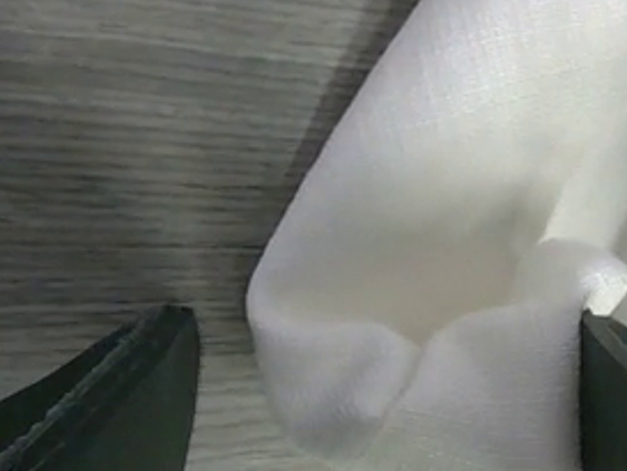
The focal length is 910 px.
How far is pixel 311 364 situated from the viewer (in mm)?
144

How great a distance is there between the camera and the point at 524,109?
0.154 metres

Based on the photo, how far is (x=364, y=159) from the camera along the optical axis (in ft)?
0.495

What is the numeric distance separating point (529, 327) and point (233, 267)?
51mm

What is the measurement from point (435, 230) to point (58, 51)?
0.069 metres

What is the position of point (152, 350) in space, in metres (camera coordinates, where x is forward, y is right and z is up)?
(0.127, -0.022, -0.016)

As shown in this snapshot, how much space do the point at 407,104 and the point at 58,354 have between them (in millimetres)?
70

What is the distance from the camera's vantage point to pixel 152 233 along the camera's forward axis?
15.0cm

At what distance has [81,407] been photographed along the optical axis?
10.3 cm

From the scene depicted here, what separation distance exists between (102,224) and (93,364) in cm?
3.4

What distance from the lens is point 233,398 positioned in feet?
0.537

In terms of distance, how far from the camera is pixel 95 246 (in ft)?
0.481

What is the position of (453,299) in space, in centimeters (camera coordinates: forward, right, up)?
(16.5, 2.6, -1.2)

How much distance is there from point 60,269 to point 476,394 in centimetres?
6.7

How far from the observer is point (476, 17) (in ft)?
0.482

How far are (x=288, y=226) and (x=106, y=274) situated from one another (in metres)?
0.030

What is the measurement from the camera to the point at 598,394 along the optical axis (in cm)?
12.7

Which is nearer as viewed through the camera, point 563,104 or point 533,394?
point 533,394

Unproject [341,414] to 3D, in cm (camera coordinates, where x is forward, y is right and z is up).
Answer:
(13.9, 0.4, -2.7)
